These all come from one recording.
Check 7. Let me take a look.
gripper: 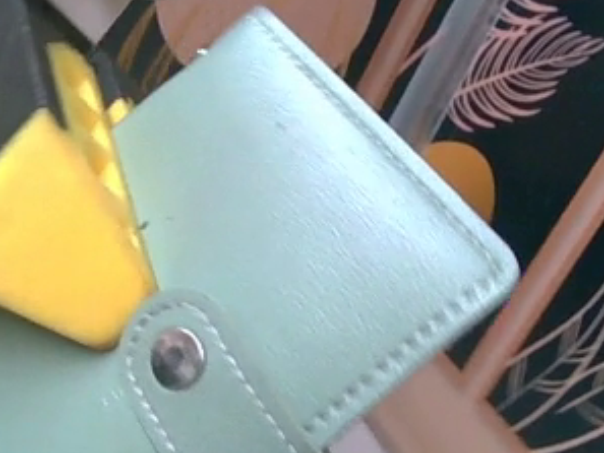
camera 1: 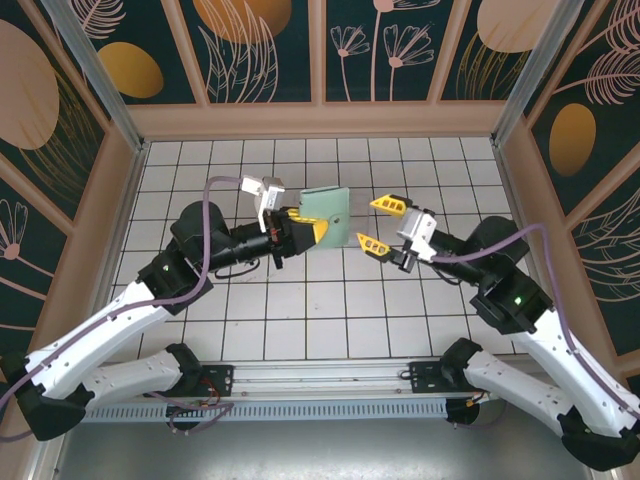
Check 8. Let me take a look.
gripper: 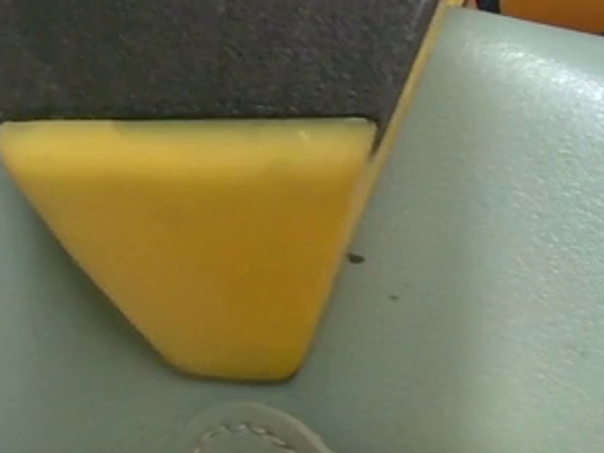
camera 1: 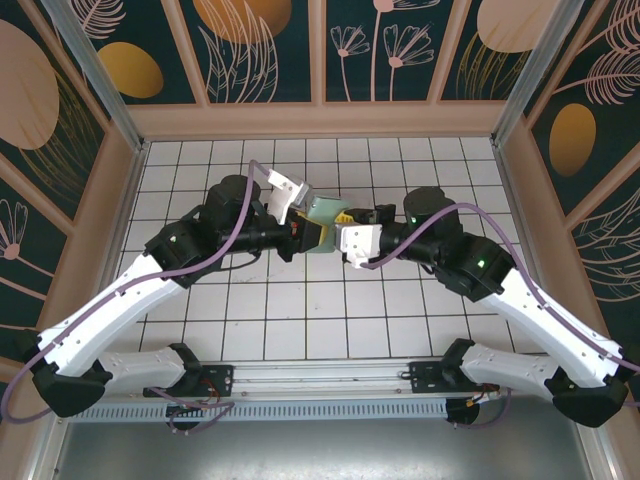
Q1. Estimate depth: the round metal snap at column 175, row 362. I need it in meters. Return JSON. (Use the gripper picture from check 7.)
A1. {"answer_m": 0.132}

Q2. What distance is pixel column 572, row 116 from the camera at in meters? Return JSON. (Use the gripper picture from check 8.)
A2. {"answer_m": 0.085}

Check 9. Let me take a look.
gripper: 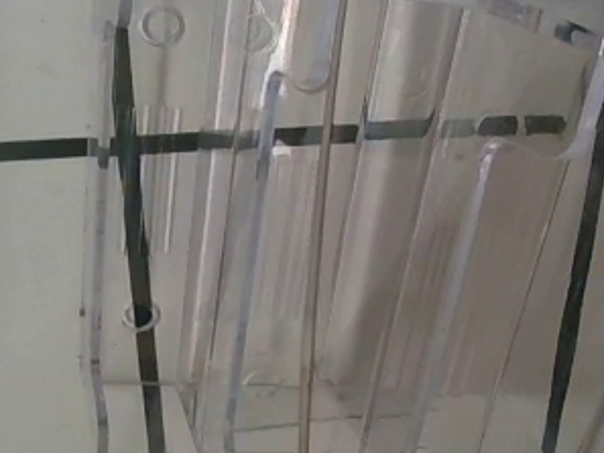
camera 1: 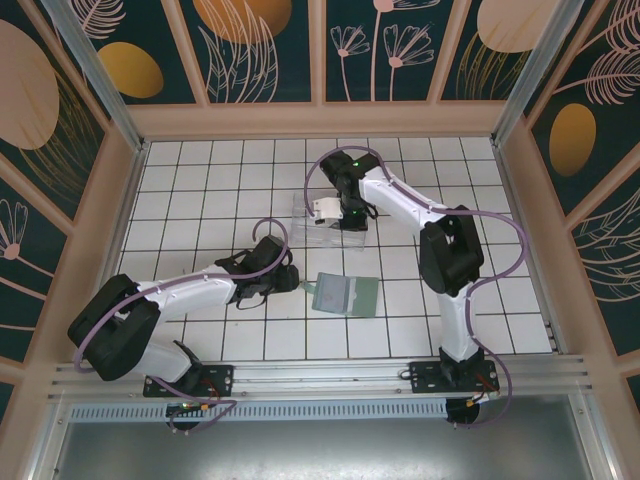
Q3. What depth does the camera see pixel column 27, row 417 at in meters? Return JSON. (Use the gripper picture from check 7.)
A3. {"answer_m": 0.141}

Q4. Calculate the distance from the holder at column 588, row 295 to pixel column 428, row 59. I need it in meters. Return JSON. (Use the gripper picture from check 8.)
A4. {"answer_m": 0.030}

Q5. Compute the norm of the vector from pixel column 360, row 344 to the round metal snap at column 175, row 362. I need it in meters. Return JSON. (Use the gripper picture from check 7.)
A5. {"answer_m": 0.031}

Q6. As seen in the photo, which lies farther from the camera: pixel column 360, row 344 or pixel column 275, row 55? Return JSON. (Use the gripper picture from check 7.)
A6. {"answer": "pixel column 275, row 55"}

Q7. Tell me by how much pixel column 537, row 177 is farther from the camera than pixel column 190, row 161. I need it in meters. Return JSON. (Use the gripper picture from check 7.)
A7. {"answer_m": 0.696}

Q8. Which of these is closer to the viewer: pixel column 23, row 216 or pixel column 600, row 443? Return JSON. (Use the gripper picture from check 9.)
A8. {"answer": "pixel column 23, row 216"}

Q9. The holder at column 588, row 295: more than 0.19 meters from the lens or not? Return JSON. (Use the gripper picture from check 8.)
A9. {"answer": false}

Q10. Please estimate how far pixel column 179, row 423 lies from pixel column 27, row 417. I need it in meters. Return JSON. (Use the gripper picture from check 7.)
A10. {"answer_m": 0.031}

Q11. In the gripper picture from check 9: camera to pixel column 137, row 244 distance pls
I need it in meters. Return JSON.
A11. {"answer_m": 0.165}

